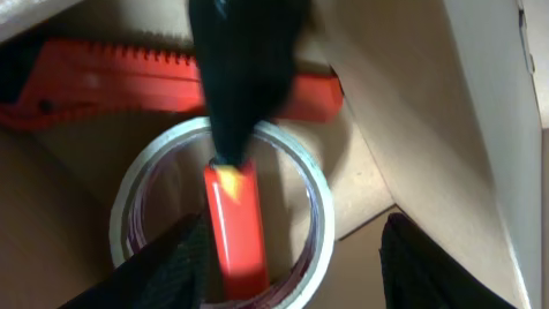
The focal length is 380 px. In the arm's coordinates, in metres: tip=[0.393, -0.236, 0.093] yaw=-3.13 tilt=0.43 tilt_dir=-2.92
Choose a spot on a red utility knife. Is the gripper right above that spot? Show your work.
Red utility knife: at (103, 83)
Where the gripper would land: (225, 135)
Gap right in the image ~ -0.042 m
Gap up in the image ~ 0.018 m
Image right, in the arm's axes = (cos(yaw), sin(yaw)) = (cos(-3.13), sin(-3.13)) = (-1.000, -0.012)
Image up, in the arm's axes = (-sin(yaw), cos(yaw)) = (0.012, -1.000)
Move = gap right * image right + gap up * image up = -0.042 * (-1.000, -0.012) + 0.018 * (0.012, -1.000) = (0.042, -0.017) m
Target = tip + move = (0.393, -0.236) + (0.042, -0.017) = (0.435, -0.253) m
Distance to move = sqrt(0.042**2 + (-0.017)**2) = 0.045 m
Lined up (within 0.02 m)? 0.045 >= 0.02, so no
